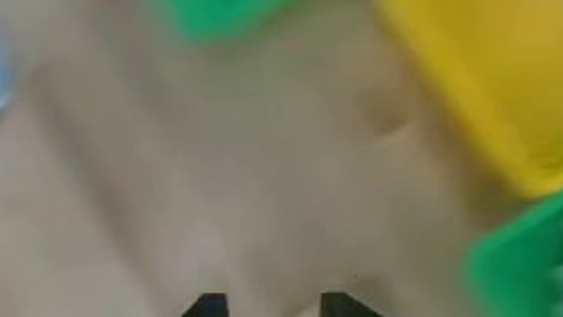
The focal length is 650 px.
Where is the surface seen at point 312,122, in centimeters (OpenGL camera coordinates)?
(1.3, 1.5, -28.7)

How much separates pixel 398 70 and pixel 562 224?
9.2 centimetres

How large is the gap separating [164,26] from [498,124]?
150mm

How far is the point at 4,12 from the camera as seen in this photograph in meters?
0.298

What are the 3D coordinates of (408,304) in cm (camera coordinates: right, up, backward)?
(5.4, -6.3, -27.9)

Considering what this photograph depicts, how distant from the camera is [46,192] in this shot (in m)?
0.286

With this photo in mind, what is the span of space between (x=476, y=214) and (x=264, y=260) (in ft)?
0.300

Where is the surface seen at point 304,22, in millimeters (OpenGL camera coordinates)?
(9, 58, -293)

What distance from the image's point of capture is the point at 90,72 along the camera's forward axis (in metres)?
0.295

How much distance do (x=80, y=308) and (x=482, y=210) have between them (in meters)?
0.178

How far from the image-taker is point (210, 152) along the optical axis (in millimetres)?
291

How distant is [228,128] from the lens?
0.290 metres

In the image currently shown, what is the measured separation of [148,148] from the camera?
0.291 m

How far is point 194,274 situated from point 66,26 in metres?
0.127

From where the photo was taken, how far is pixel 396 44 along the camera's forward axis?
0.290 m

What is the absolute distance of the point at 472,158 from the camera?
282mm

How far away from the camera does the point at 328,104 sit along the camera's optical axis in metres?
0.288

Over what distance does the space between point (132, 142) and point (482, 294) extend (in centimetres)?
16.4
